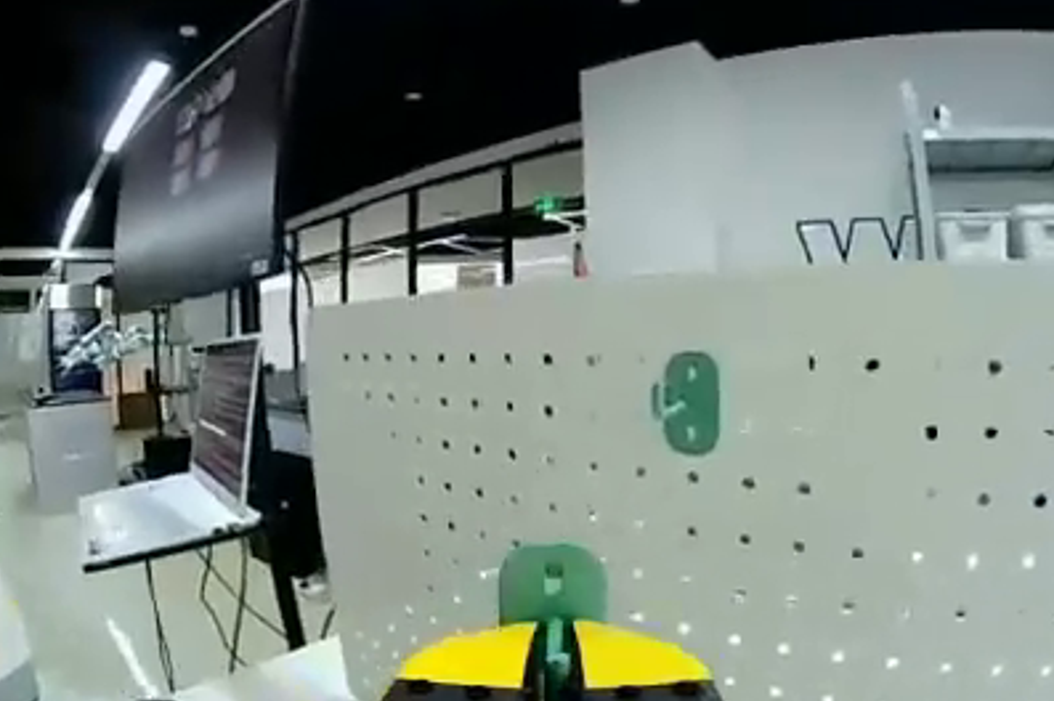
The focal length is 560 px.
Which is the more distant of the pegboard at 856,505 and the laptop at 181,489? laptop
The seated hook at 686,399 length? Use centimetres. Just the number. 4.6
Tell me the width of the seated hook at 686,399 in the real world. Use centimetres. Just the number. 3.1
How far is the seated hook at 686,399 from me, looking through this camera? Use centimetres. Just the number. 24.0
